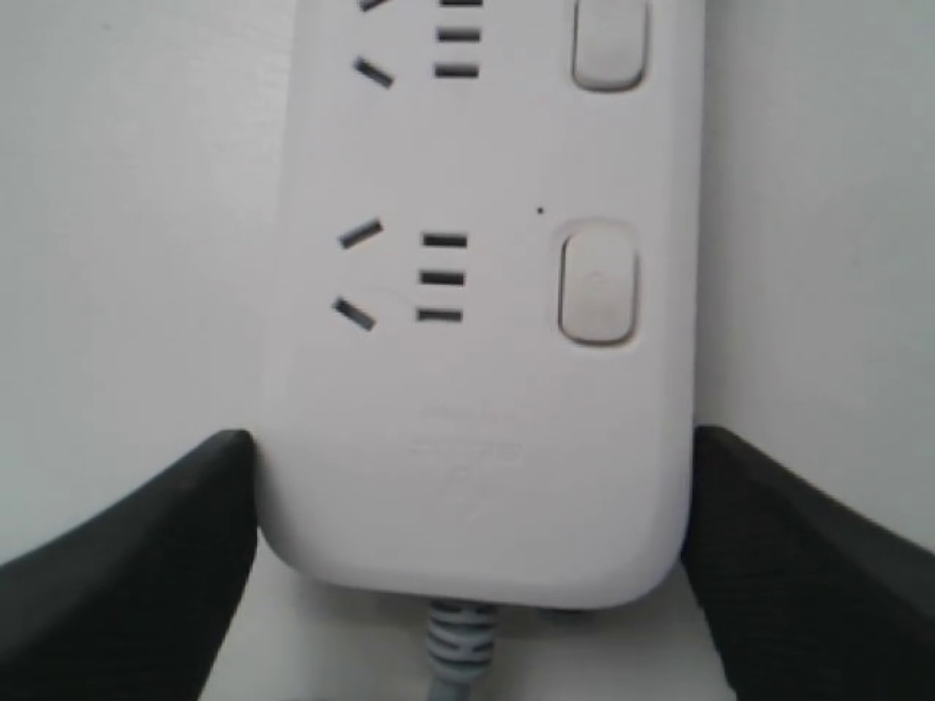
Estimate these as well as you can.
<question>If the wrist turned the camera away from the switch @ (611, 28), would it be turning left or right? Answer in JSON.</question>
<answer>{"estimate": "left"}</answer>
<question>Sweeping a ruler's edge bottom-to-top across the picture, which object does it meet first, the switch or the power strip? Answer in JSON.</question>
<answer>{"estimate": "the power strip"}</answer>
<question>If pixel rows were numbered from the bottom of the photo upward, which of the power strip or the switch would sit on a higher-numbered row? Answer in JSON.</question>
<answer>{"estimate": "the switch"}</answer>
